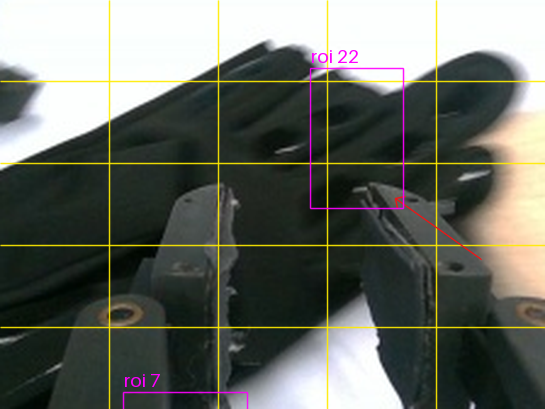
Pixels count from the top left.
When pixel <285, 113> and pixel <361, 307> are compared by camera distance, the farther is pixel <285, 113>.
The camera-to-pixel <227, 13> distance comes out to 20.9 centimeters.
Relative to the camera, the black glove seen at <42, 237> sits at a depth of 16.0 centimeters.
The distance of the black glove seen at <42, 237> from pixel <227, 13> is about 11.2 centimeters.
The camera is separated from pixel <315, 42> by 19.8 centimeters.
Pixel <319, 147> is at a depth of 17.3 centimeters.
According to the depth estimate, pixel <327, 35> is 20.0 centimeters from the camera.
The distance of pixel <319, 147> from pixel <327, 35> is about 5.3 centimeters.
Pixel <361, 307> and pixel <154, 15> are 14.3 centimeters apart.
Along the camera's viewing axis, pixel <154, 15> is 21.1 centimeters out.
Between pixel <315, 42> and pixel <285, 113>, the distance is 3.6 centimeters.
